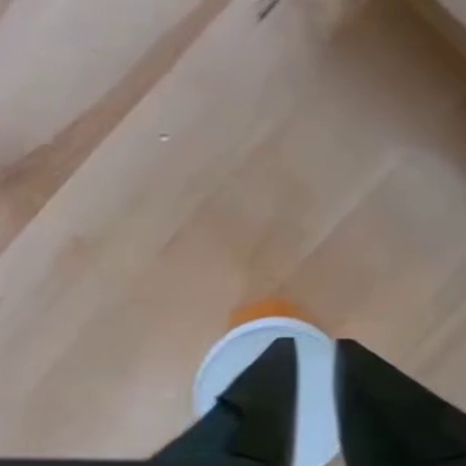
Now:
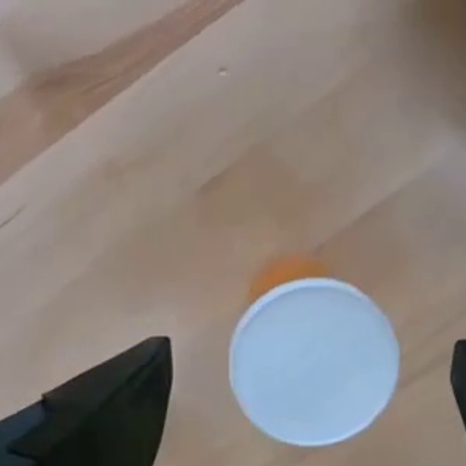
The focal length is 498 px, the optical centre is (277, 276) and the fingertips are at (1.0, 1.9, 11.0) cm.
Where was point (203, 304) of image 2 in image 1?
[180, 360]
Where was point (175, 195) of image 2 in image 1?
[139, 259]
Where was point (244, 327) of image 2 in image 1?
[200, 380]
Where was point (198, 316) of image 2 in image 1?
[177, 373]
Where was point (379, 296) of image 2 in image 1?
[351, 319]
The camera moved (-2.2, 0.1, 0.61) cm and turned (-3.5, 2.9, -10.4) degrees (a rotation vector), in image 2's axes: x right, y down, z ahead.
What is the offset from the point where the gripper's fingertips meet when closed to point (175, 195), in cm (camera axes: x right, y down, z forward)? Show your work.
Match in image 1: (139, 259)
Lens distortion: small
Corrected for the turn = (139, 259) rotated by (3.5, -2.9, 10.4) degrees = (119, 201)
Parallax in x = 119 - 175 = -56 px
Pixels from centre = 119 - 277 = -158 px
Depth = (focal length * move right - pixels from centre * move ahead) / parallax = (498 * (-2.2) - (-158) * 0.61) / (-56) = (-1095.6 - (-96.38)) / (-56) = -999.22 / (-56) = 17.8 cm
Right of the camera = (x - centre x) * depth / focal length = (175 - 277) * 17.8 / 498 = -3.6 cm
Down from the camera = (y - centre y) * depth / focal length = (195 - 276) * 17.8 / 498 = -2.9 cm
Offset = (right, down, depth) - fingertips = (-3.6, -2.9, 17.8) - (1.0, 1.9, 11.0) = (-4.6, -4.8, 6.8) cm
Is that point where the fingertips would close? no
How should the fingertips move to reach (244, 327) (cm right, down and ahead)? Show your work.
Match in image 1: (200, 380)
Lens distortion: small
Corrected for the turn = (200, 380) rotated by (3.5, -2.9, 10.4) degrees = (160, 332)
Parallax in x = 160 - 244 = -84 px
Pixels from centre = 160 - 277 = -117 px
Depth = (focal length * move right - pixels from centre * move ahead) / parallax = (498 * (-2.2) - (-117) * 0.61) / (-84) = (-1095.6 - (-71.37)) / (-84) = -1024.23 / (-84) = 12.2 cm
Right of the camera = (x - centre x) * depth / focal length = (244 - 277) * 12.2 / 498 = -0.8 cm
Down from the camera = (y - centre y) * depth / focal length = (327 - 276) * 12.2 / 498 = 1.2 cm
Offset = (right, down, depth) - fingertips = (-0.8, 1.2, 12.2) - (1.0, 1.9, 11.0) = (-1.8, -0.7, 1.2) cm
Is that point where the fingertips would close? maybe
